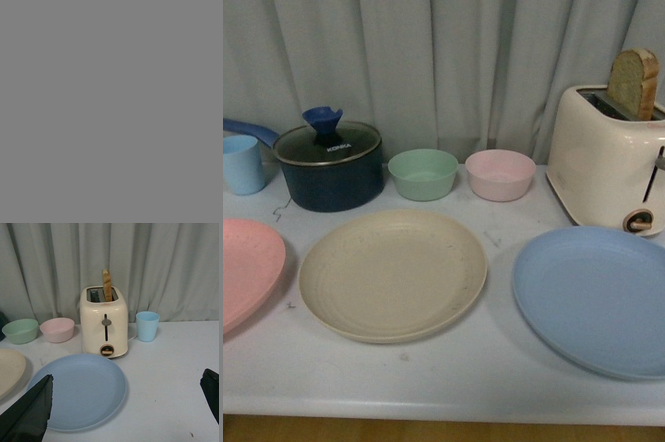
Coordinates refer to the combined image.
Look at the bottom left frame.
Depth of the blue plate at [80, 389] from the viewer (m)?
0.427 m

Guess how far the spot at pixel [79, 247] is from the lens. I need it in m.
0.551 m

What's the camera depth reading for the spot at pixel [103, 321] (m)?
0.455 m

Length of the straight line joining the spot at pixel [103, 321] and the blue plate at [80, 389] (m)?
0.175 m

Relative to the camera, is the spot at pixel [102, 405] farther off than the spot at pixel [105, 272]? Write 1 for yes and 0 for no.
0

